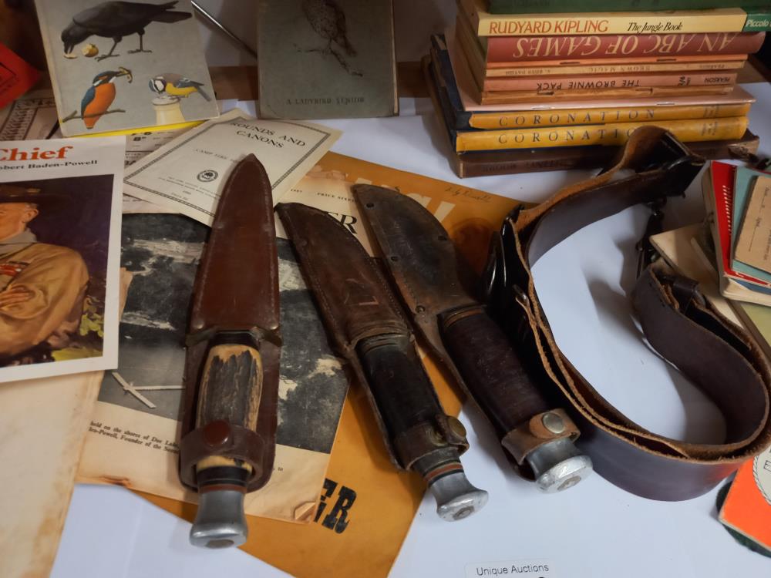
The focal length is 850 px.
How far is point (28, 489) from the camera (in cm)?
45.1
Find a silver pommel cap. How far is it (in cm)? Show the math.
Position in the image: (558, 465)
Opposite edges: (530, 467), (590, 464)
Size in the image = √((590 − 530)² + (467 − 464)²) = 60 px
Physical size ≈ 3.2 cm
Distance = focal length × physical size ÷ size in the image = 850 × 3.2 ÷ 60 = 45.3 cm
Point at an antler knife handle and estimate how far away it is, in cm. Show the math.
Position in the image: (218, 434)
Opposite edges: (217, 546), (233, 343)
Size in the image = √((233 − 217)² + (546 − 343)²) = 204 px
Physical size ≈ 10.5 cm
Distance = focal length × physical size ÷ size in the image = 850 × 10.5 ÷ 204 = 43.8 cm
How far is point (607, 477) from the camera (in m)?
0.474
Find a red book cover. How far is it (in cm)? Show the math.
Position in the image: (621, 46)
Opposite edges: (487, 48), (762, 42)
Size in the image = √((762 − 487)² + (48 − 42)²) = 275 px
Physical size ≈ 18.8 cm
Distance = focal length × physical size ÷ size in the image = 850 × 18.8 ÷ 275 = 58.1 cm
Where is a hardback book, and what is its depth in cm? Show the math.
Position in the image: (554, 154)
Opposite edges: (448, 140), (755, 152)
Size in the image = √((755 − 448)² + (152 − 140)²) = 307 px
Physical size ≈ 23.0 cm
Distance = focal length × physical size ÷ size in the image = 850 × 23.0 ÷ 307 = 63.7 cm
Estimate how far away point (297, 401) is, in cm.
49.5
